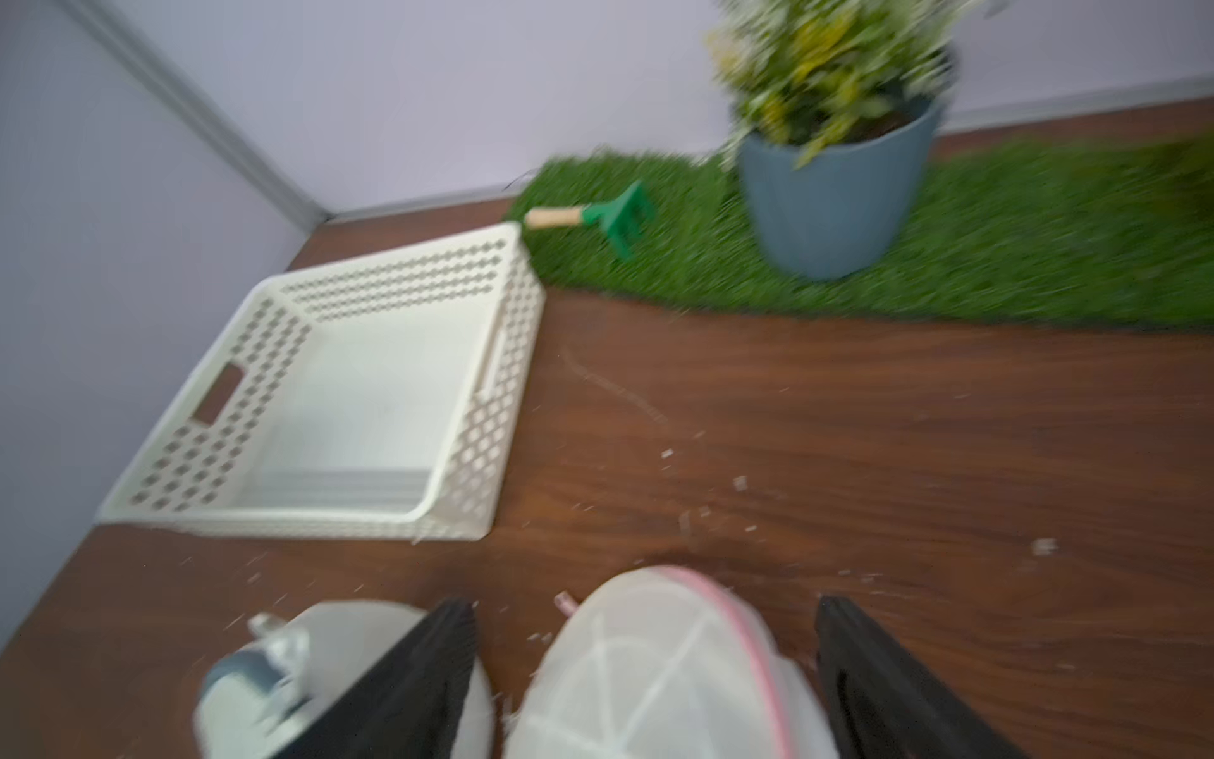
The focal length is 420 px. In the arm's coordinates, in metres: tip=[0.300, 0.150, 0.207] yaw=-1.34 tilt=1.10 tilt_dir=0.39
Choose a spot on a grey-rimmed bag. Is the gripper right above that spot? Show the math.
Grey-rimmed bag: pixel (354, 630)
Spot straight below the gripper: (718, 669)
Error right in the picture ≈ -0.182 m
Error up in the picture ≈ 0.014 m
Picture right, in the arm's axes = (cos(yaw), sin(yaw)) = (cos(-1.34), sin(-1.34)) = (0.229, -0.973)
Picture up, in the arm's axes = (-sin(yaw), cos(yaw)) = (0.973, 0.229)
Move = error right × picture right + error up × picture up = -0.182 × (0.229, -0.973) + 0.014 × (0.973, 0.229) = (-0.028, 0.180) m
New position = tip + move = (0.300, 0.150) + (-0.028, 0.180) = (0.272, 0.330) m
Length of the move = √((-0.028)² + 0.180²) = 0.182 m
Lined up (within 0.02 m)? 0.182 ≥ 0.02, so no
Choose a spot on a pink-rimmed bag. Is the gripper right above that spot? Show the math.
Pink-rimmed bag: pixel (663, 670)
Spot straight below the gripper: (718, 669)
Error right in the picture ≈ -0.028 m
Error up in the picture ≈ -0.001 m
Picture right, in the arm's axes = (cos(yaw), sin(yaw)) = (cos(-1.34), sin(-1.34)) = (0.229, -0.973)
Picture up, in the arm's axes = (-sin(yaw), cos(yaw)) = (0.973, 0.229)
Move = error right × picture right + error up × picture up = -0.028 × (0.229, -0.973) + (-0.001) × (0.973, 0.229) = (-0.007, 0.027) m
New position = tip + move = (0.300, 0.150) + (-0.007, 0.027) = (0.293, 0.177) m
Length of the move = √((-0.007)² + 0.027²) = 0.028 m
Lined up (within 0.02 m)? 0.028 ≥ 0.02, so no
